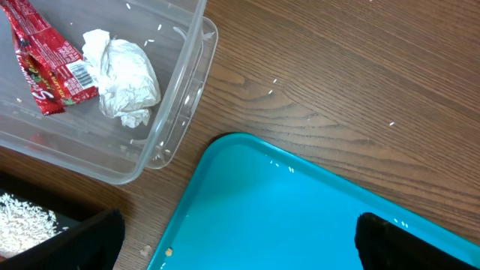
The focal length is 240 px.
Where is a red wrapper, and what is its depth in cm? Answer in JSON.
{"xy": [45, 67], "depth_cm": 23.2}
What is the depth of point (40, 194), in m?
0.30
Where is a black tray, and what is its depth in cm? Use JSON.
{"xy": [30, 217], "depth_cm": 29.0}
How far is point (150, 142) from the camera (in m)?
0.20
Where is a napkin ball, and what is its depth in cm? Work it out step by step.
Position in the image: (123, 79)
Opposite edges: (104, 30), (140, 124)
Apparent size = √((140 − 104)² + (124 − 30)²) = 101 px
Actual size ≈ 10.3 cm
Distance from the camera = focal length × actual size / apparent size = 240 × 10.3 / 101 = 24.5 cm
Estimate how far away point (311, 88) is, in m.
0.31
